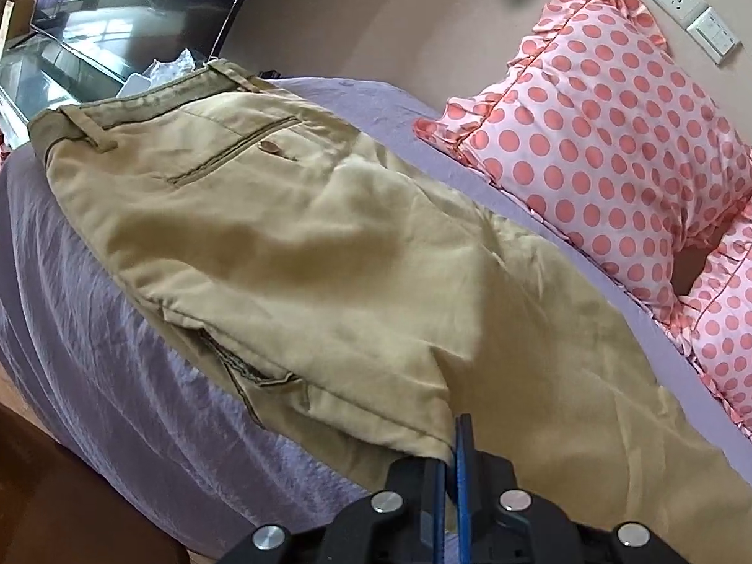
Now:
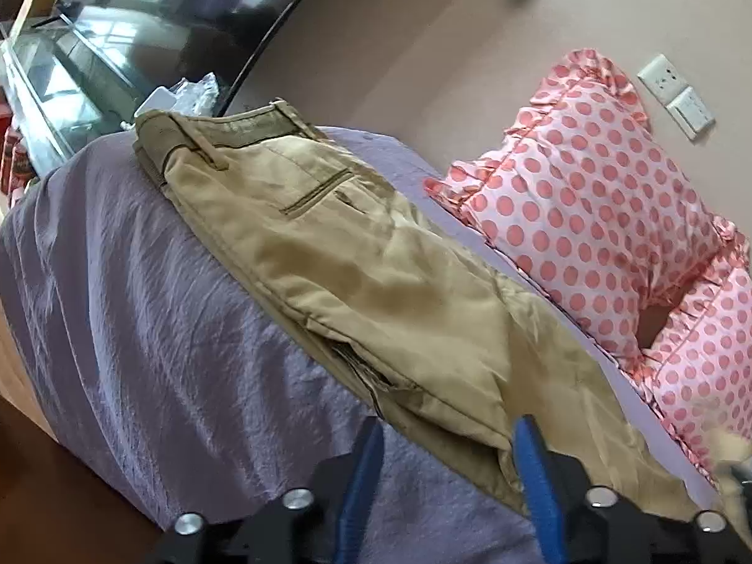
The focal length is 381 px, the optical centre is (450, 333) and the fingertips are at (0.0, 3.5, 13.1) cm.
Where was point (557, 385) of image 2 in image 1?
[568, 348]
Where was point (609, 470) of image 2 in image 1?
[630, 451]
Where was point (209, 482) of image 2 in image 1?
[165, 482]
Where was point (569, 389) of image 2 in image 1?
[585, 351]
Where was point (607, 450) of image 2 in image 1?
[630, 425]
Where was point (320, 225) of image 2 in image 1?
[222, 186]
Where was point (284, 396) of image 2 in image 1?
[181, 399]
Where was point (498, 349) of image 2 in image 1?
[466, 311]
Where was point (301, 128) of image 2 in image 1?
[240, 83]
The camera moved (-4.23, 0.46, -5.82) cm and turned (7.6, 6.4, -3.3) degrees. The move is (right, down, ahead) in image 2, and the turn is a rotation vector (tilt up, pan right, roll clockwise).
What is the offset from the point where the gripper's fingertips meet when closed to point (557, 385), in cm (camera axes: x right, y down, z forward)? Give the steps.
Same point in image 1: (568, 348)
Lens distortion: small
Corrected for the turn = (568, 348) rotated by (-7.6, -6.4, 3.3) degrees = (522, 404)
Parallax in x = 522 - 557 = -35 px
Pixels from centre = 522 - 450 = 72 px
Depth = (focal length * move right - pixels from centre * move ahead) / parallax = (381 * (-4.23) - 72 * (-5.82)) / (-35) = (-1611.63 - (-419.04)) / (-35) = -1192.59 / (-35) = 34.1 cm
Right of the camera ≈ 10.0 cm
Down from the camera ≈ 4.8 cm
From the fingertips = (right, down, depth) - fingertips = (10.0, 4.8, 34.1) - (0.0, 3.5, 13.1) = (10.0, 1.3, 21.0) cm
If I closed now, would that point be between the fingertips? no
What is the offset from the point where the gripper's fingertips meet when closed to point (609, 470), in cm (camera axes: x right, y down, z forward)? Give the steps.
Same point in image 1: (630, 451)
Lens distortion: large, but it has little effect on this depth
Corrected for the turn = (630, 451) rotated by (-7.6, -6.4, 3.3) degrees = (580, 512)
Parallax in y = 512 - 470 = 42 px
Pixels from centre = 512 - 333 = 179 px
Depth = (focal length * move down - pixels from centre * move ahead) / parallax = (381 * 0.46 - 179 * (-5.82)) / 42 = (175.26 - (-1041.78)) / 42 = 1217.04 / 42 = 29.0 cm
Right of the camera ≈ 13.7 cm
Down from the camera ≈ 11.7 cm
From the fingertips = (right, down, depth) - fingertips = (13.7, 11.7, 29.0) - (0.0, 3.5, 13.1) = (13.7, 8.2, 15.9) cm
If I closed now, would that point be between the fingertips? no
